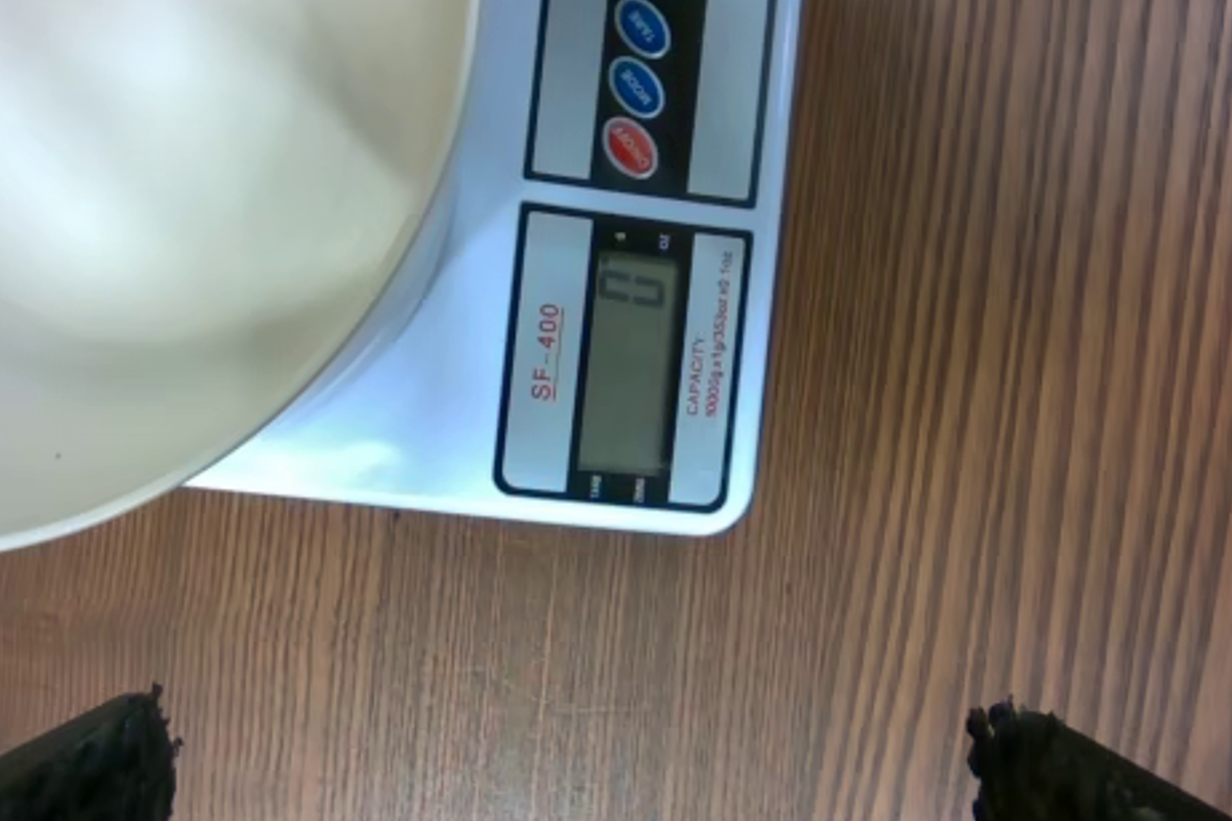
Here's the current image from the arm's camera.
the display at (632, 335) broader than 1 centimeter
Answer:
yes
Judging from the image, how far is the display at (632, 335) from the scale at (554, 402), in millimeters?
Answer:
The display at (632, 335) and the scale at (554, 402) are 24 millimeters apart.
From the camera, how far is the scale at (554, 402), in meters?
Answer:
The scale at (554, 402) lies at roughly 0.202 meters from the camera.
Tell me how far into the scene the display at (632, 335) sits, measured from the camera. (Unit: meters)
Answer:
From where the picture was taken, the display at (632, 335) is about 0.204 meters away.
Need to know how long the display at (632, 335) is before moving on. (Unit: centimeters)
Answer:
At its longest, the display at (632, 335) measures roughly 5.1 centimeters.
